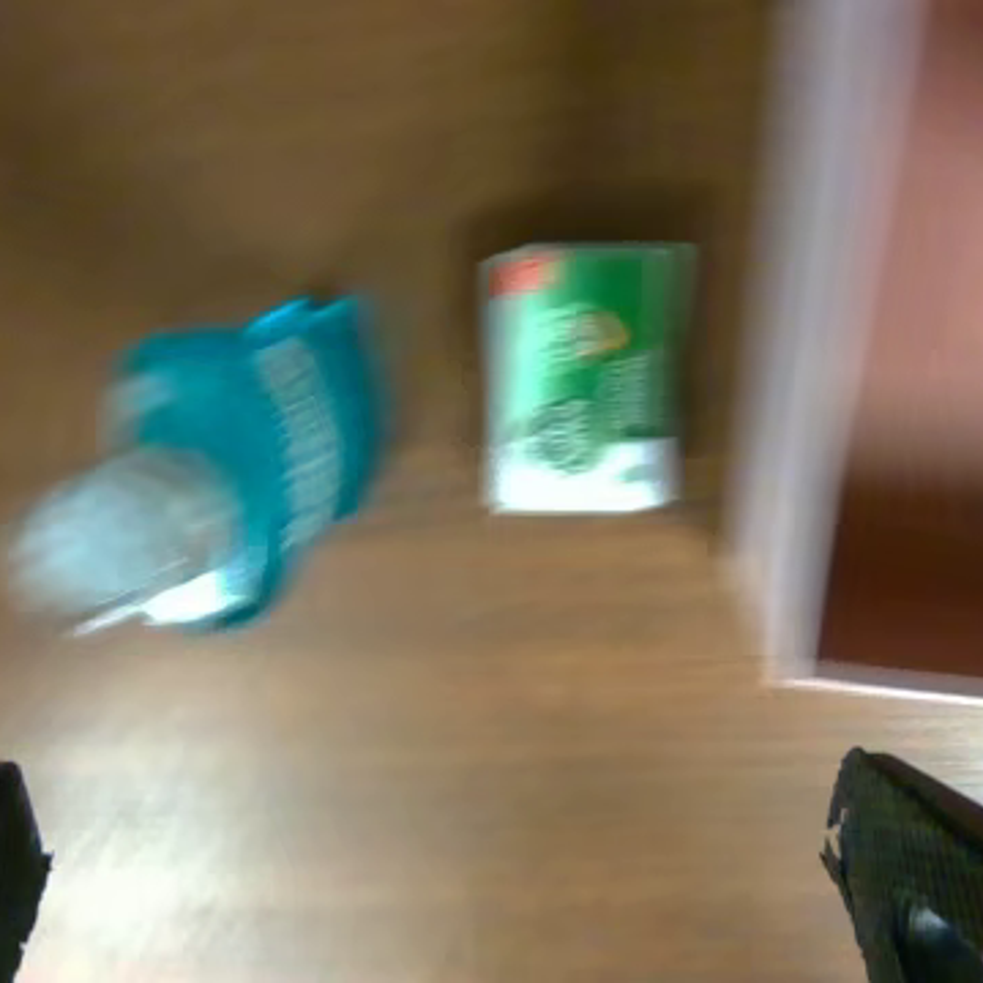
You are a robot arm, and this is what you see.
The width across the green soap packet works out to 0.066 m.
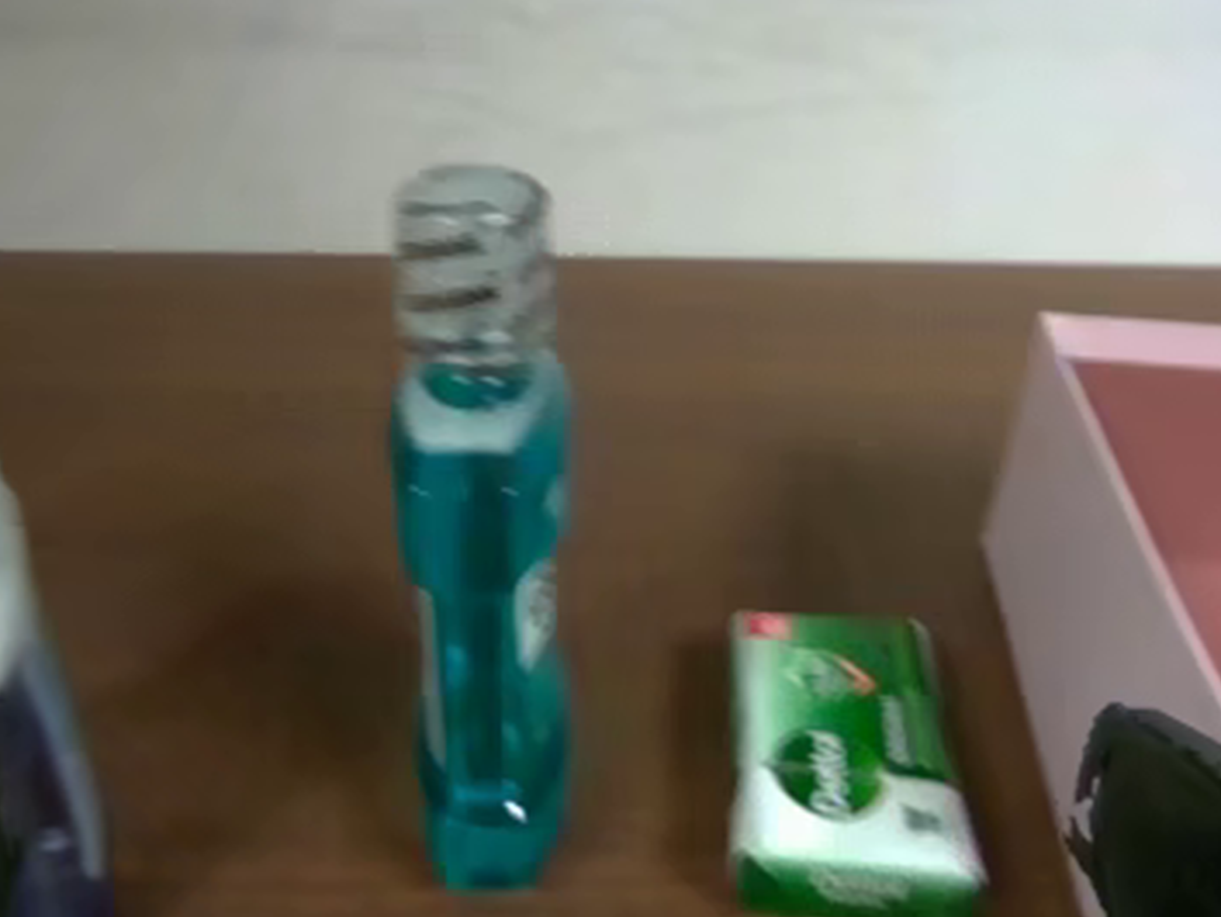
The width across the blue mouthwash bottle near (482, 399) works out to 0.034 m.
